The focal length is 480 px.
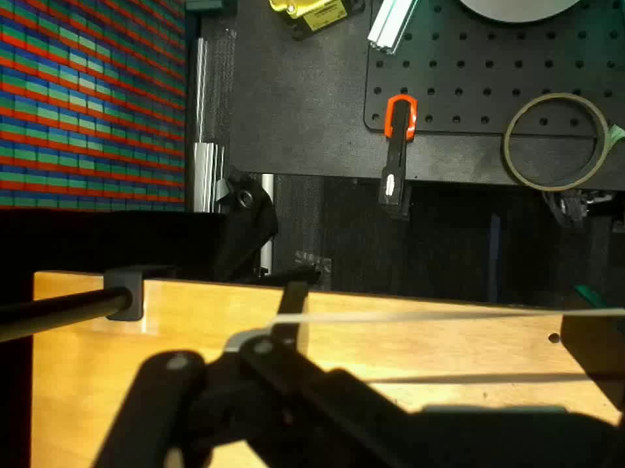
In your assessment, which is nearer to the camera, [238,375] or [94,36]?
[238,375]

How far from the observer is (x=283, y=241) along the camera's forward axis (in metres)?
1.489

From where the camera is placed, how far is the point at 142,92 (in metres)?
1.279

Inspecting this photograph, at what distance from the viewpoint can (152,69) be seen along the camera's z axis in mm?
1320

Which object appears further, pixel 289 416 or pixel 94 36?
pixel 94 36

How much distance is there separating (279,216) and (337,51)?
946 millimetres

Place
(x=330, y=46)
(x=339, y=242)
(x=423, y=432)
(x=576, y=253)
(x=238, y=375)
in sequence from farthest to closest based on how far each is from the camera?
(x=339, y=242) > (x=576, y=253) > (x=330, y=46) > (x=238, y=375) > (x=423, y=432)

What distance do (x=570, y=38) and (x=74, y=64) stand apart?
0.973 m

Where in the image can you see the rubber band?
(332, 319)

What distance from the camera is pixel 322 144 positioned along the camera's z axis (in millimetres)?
578

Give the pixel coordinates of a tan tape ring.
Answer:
[553, 188]

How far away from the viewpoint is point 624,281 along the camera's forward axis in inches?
46.52

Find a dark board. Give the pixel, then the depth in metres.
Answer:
(293, 123), 0.590 metres

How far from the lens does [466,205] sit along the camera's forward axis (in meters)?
1.305

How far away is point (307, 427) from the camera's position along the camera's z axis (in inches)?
3.61

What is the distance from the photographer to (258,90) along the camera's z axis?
0.604 meters

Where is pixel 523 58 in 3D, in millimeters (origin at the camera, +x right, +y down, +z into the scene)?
(225, -187, 497)

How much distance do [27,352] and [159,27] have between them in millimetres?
1001

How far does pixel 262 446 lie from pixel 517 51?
0.512m

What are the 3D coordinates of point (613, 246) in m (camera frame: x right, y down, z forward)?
(0.778, 0.031, 1.189)
